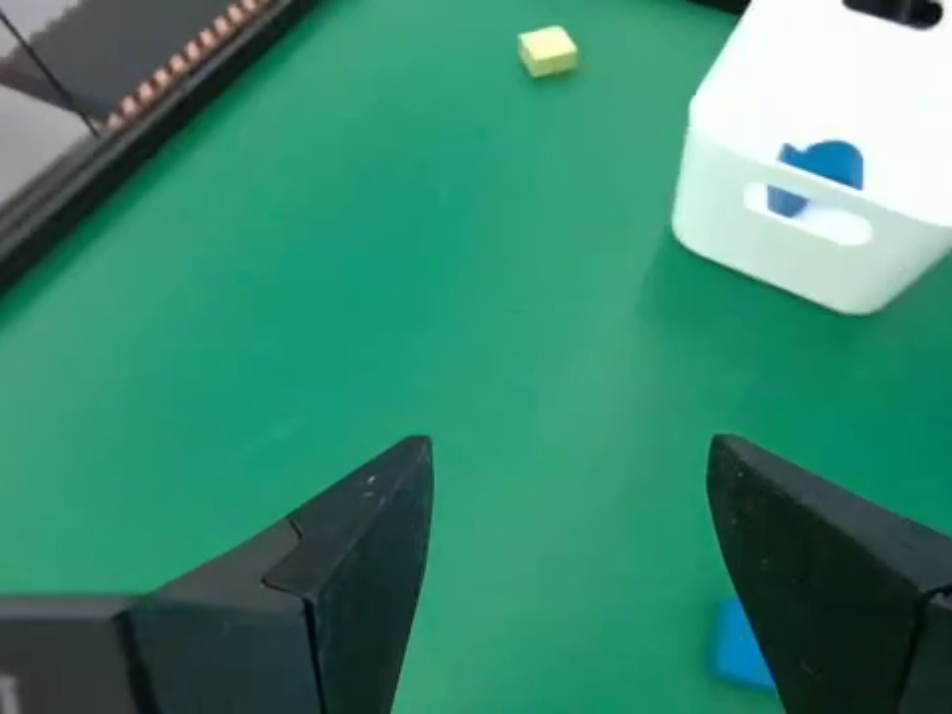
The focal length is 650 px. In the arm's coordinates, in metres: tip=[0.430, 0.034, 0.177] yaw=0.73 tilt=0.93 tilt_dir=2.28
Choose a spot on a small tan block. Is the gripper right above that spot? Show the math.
Small tan block: at (548, 48)
Spot straight below the gripper: (525, 652)
Gap right in the picture ≈ 0.018 m
Gap up in the picture ≈ 0.370 m
Picture right, in the arm's axes = (cos(yaw), sin(yaw)) = (cos(0.73), sin(0.73)) = (0.745, 0.667)
Picture up, in the arm's axes = (-sin(yaw), cos(yaw)) = (-0.667, 0.745)
Move = gap right × picture right + gap up × picture up = 0.018 × (0.745, 0.667) + 0.370 × (-0.667, 0.745) = (-0.233, 0.288) m
New position = tip + move = (0.430, 0.034) + (-0.233, 0.288) = (0.197, 0.322) m
Distance to move = √((-0.233)² + 0.288²) = 0.370 m
Lined up (within 0.02 m)? 0.370 ≥ 0.02, so no
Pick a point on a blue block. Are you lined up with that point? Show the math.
Blue block: at (736, 663)
Spot straight below the gripper: (525, 652)
Gap right in the picture ≈ 0.082 m
Gap up in the picture ≈ -0.005 m
Picture right, in the arm's axes = (cos(yaw), sin(yaw)) = (cos(0.73), sin(0.73)) = (0.745, 0.667)
Picture up, in the arm's axes = (-sin(yaw), cos(yaw)) = (-0.667, 0.745)
Move = gap right × picture right + gap up × picture up = 0.082 × (0.745, 0.667) + (-0.005) × (-0.667, 0.745) = (0.064, 0.051) m
New position = tip + move = (0.430, 0.034) + (0.064, 0.051) = (0.494, 0.085) m
Distance to move = √(0.064² + 0.051²) = 0.082 m
Lined up (within 0.02 m)? 0.082 ≥ 0.02, so no
